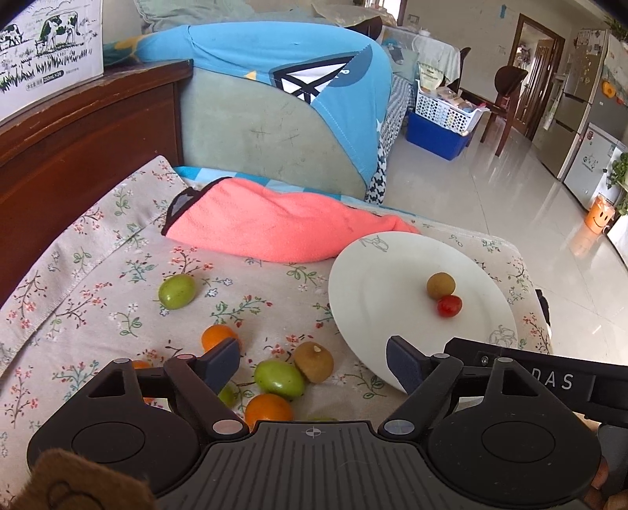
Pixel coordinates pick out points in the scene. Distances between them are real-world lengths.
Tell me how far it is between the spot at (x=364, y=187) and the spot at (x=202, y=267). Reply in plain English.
The spot at (x=364, y=187) and the spot at (x=202, y=267) sit about 0.28 meters from each other.
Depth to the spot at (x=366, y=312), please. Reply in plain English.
In camera coordinates, the spot at (x=366, y=312) has a depth of 0.26 meters.
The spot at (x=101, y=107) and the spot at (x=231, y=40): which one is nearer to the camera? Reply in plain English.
Of the spot at (x=101, y=107) and the spot at (x=231, y=40), the lower depth value goes to the spot at (x=101, y=107).
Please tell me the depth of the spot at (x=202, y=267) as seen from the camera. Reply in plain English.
The depth of the spot at (x=202, y=267) is 0.28 meters.
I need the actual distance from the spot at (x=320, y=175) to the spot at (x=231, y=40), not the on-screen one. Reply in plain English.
The Euclidean distance from the spot at (x=320, y=175) to the spot at (x=231, y=40) measures 0.25 meters.
